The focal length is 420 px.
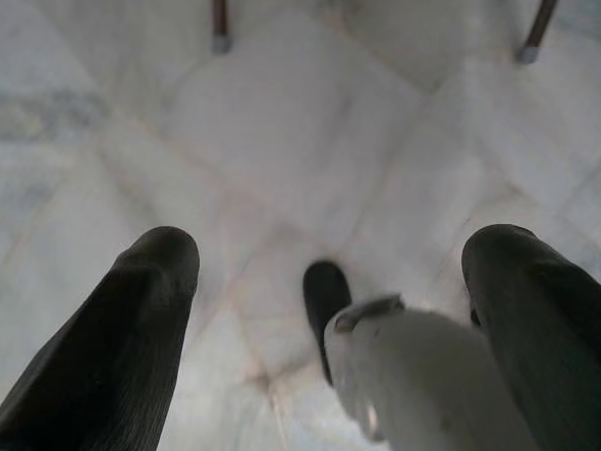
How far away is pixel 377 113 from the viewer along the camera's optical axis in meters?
0.61

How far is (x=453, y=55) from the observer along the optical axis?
0.61 m

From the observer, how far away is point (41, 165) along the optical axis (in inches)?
23.75

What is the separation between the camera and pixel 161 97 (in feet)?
1.97

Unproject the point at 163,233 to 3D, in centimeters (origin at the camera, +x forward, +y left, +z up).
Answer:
(9.5, 3.1, -0.2)

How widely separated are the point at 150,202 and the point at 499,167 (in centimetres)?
51.6

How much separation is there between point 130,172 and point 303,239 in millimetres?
268

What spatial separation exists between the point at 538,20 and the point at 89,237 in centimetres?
69.8

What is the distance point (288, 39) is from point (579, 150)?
46.2 cm

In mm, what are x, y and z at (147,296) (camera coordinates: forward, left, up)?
(72, 27, -12)

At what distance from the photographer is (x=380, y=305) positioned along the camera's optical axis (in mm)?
287

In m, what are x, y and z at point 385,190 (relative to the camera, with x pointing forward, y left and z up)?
(0.608, -0.125, 0.051)

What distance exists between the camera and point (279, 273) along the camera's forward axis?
1.986 feet

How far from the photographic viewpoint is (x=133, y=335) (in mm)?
65

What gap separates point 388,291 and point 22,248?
1.764ft

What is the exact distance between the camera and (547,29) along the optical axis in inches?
24.04

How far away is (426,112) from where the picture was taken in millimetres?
608

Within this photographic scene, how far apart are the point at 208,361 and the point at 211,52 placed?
449mm
